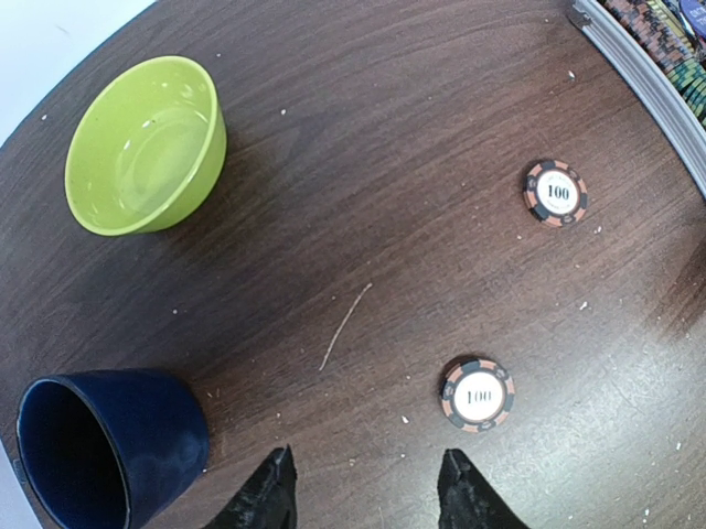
Along the camera's viewing axis, the surface at (535, 120) is 204 mm out.
Measured point to point, the surface at (535, 120) and the surface at (470, 482) are 214 mm apart.
In the comparison between the surface at (470, 482) and the surface at (404, 92), the closer to the camera is the surface at (470, 482).
